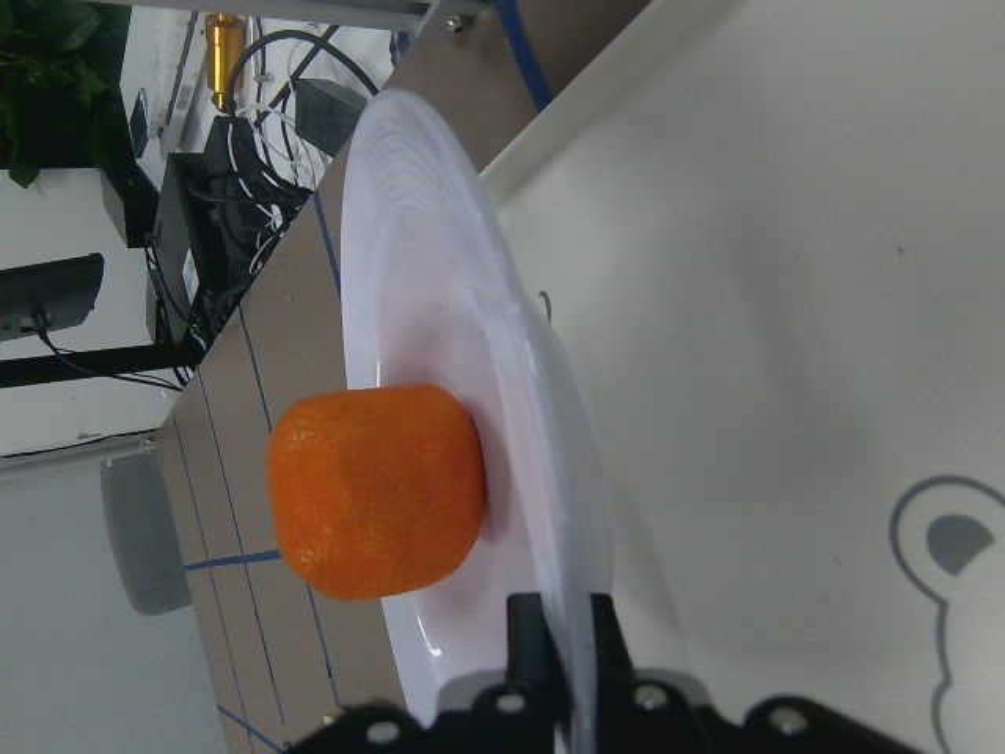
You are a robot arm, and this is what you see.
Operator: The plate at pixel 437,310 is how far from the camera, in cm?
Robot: I'd say 24.5 centimeters.
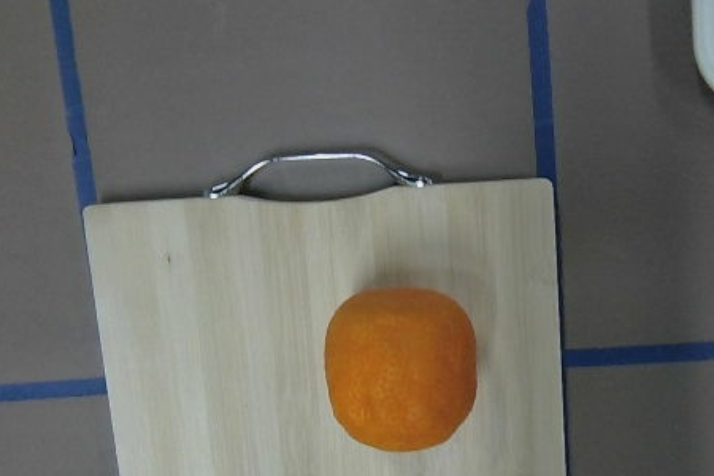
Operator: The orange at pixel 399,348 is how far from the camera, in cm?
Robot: I'd say 31.2 centimeters.
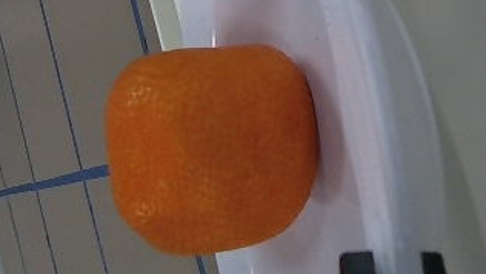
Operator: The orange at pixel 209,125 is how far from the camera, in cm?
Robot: I'd say 22.7 centimeters.
